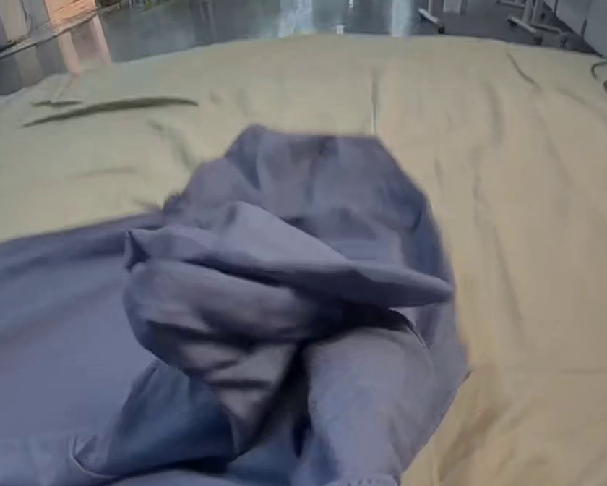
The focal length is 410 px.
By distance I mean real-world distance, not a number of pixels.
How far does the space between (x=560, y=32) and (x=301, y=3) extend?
228.3 cm

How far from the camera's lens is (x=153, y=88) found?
641 mm

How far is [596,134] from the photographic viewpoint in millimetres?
446

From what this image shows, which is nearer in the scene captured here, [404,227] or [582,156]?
[404,227]

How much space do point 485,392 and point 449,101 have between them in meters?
0.41

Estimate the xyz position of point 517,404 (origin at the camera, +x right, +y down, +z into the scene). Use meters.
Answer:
(0.128, 0.093, 0.210)

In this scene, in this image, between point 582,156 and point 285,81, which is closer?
point 582,156

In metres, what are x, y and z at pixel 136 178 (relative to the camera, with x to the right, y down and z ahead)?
(-0.182, -0.074, 0.429)

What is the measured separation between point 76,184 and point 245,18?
346.5cm

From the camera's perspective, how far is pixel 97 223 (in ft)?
1.21

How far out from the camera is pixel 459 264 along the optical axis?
0.967 feet

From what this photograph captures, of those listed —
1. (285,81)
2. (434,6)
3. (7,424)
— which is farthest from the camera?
(434,6)

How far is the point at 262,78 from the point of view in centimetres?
60.5

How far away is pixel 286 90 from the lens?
560mm

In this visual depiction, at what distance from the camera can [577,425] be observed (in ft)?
0.63

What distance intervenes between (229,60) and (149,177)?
379mm

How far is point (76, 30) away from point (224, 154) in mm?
5948

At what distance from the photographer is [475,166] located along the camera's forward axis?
38.9cm

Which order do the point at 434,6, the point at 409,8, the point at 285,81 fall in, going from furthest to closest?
the point at 409,8
the point at 434,6
the point at 285,81

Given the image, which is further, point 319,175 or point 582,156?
point 582,156

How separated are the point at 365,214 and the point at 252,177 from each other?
4.17 inches

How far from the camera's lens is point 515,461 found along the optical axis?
185 mm

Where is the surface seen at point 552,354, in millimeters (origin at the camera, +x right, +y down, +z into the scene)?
(165, 68, 231)
